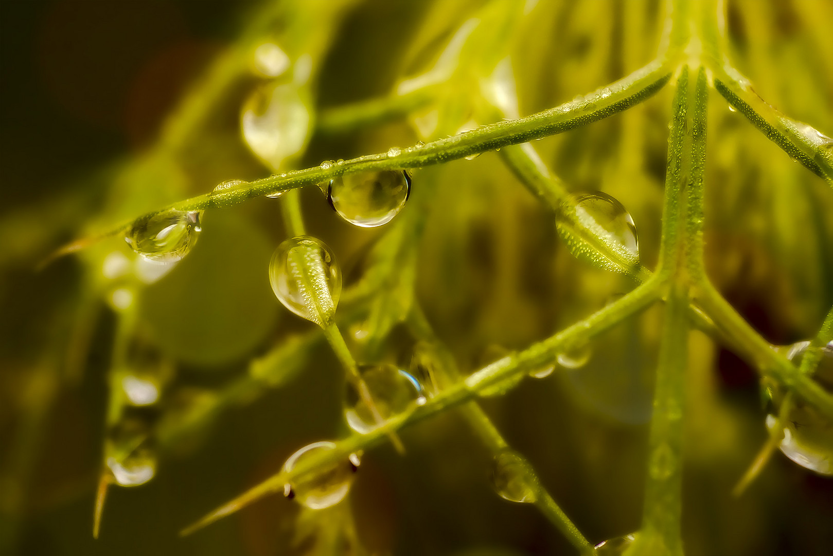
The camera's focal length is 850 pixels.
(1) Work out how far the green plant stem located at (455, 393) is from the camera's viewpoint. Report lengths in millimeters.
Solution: 21 mm.
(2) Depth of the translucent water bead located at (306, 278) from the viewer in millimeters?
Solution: 23 mm.
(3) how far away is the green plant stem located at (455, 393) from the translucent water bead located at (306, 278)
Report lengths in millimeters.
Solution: 5 mm.
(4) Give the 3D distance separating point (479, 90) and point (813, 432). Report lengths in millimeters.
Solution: 16 mm.
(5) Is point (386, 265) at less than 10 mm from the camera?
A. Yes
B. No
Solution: B. No
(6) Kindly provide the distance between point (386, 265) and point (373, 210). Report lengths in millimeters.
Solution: 5 mm.
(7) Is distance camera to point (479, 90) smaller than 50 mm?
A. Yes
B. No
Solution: A. Yes
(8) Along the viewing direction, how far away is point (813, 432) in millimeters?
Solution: 22 mm.
